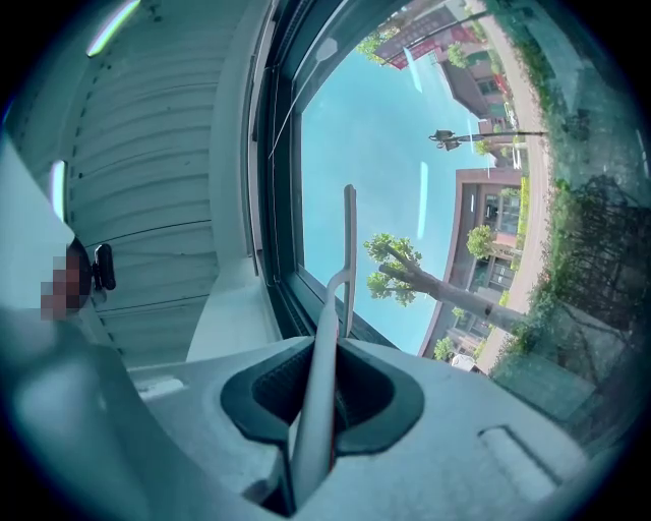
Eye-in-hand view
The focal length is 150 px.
What is the depth value of point (210, 264) in centimetres? 123.3 cm
Point (263, 139) vs point (216, 205), which is nearer the lens? point (263, 139)
Give me the direct distance from point (202, 342) to point (263, 139). [centimetres] 58.7 cm
which one closer to camera, point (280, 227) or point (202, 342)? point (202, 342)
Quick one: depth of point (289, 269) in centimetres? 53.4 cm
